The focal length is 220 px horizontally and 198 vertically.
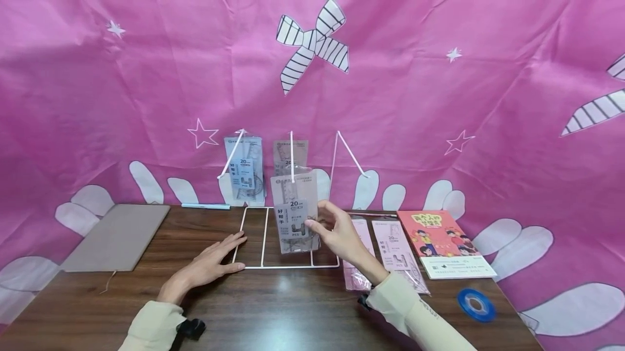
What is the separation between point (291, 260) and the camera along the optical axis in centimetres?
54.4

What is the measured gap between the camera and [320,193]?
2.173 feet

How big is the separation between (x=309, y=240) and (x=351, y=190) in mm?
247

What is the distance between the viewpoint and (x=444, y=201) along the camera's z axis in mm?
701

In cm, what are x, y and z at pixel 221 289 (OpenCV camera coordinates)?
(-18.4, 26.9, 48.1)

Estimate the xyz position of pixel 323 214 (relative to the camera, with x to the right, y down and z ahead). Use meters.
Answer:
(0.033, 0.089, 0.470)

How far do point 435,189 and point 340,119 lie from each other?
393mm

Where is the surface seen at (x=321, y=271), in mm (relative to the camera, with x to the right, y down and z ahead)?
(32, 250, 529)

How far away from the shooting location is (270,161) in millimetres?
574

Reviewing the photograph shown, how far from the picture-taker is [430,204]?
2.355 ft

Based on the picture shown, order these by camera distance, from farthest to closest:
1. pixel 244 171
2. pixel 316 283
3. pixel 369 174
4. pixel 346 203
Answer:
1. pixel 346 203
2. pixel 369 174
3. pixel 244 171
4. pixel 316 283

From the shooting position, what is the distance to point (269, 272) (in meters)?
0.52

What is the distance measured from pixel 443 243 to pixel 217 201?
652 mm

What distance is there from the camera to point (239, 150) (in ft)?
1.74

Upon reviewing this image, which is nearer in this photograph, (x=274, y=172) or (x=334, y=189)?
(x=274, y=172)

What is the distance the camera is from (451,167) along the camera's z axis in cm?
61.8

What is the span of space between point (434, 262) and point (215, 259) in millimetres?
525

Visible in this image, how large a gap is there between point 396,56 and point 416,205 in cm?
49.4

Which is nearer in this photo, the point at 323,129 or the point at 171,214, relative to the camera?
the point at 323,129

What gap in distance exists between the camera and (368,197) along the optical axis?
688 mm

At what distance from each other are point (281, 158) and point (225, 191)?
205 mm

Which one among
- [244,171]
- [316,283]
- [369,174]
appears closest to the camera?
[316,283]

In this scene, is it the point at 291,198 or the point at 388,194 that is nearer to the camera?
the point at 291,198
